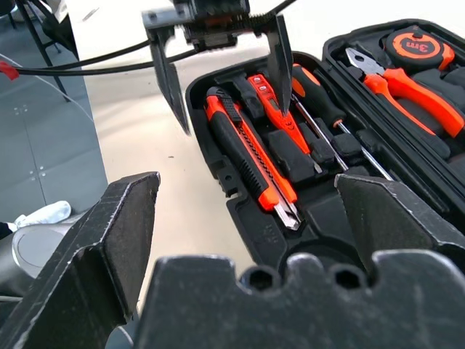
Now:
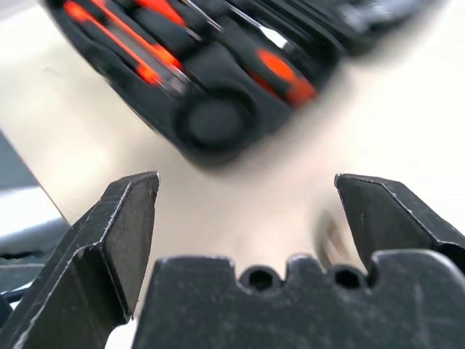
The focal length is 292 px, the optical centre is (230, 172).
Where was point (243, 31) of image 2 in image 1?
hidden
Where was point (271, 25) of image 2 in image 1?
[405, 182]
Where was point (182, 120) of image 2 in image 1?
hidden
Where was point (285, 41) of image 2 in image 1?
hidden
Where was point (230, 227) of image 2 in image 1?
out of view
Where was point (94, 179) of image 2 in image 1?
hidden
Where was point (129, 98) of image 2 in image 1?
[242, 229]
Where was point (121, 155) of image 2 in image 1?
hidden
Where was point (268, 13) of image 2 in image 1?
[405, 169]
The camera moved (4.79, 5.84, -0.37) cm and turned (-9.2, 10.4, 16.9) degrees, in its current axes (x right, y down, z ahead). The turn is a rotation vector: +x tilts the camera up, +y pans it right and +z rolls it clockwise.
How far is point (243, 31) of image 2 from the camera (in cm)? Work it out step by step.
In image 1: hidden, so can't triangulate
Estimated depth: about 22.6 cm
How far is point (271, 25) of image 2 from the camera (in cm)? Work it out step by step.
In image 1: (405, 182)
Lens distortion: small
With the camera's turn undone = (405, 182) rotated by (9.2, -10.4, -16.9) degrees = (332, 96)
Disparity in y = 96 - 25 = 71 px
Pixels from centre = 96 - 172 = -76 px
Depth = (focal length * move down - pixels from centre * move ahead) / disparity = (292 * 5.84 - (-76) * (-0.37)) / 71 = (1705.28 - 28.12) / 71 = 1677.16 / 71 = 23.6 cm
